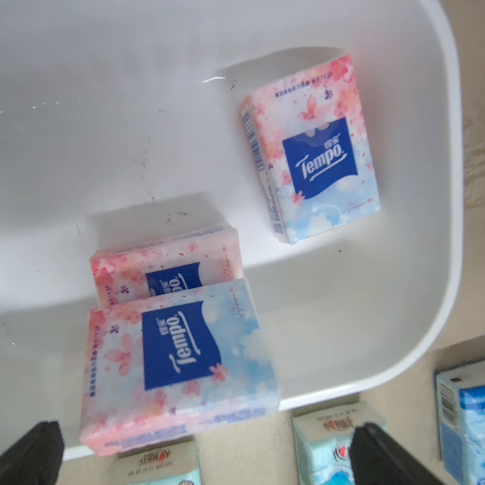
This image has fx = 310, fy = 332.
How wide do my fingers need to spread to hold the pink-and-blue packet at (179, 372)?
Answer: 71 mm
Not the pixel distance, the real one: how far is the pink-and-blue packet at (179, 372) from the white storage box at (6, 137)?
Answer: 140 mm
